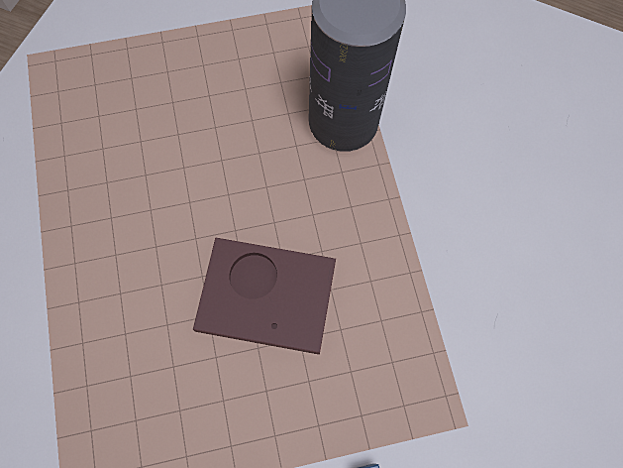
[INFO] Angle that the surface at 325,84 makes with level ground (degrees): 90°
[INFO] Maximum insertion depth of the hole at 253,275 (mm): 6 mm
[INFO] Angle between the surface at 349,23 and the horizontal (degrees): 0°
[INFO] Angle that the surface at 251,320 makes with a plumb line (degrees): 90°
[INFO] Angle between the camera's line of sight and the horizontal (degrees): 71°
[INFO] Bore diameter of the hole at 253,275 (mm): 33 mm
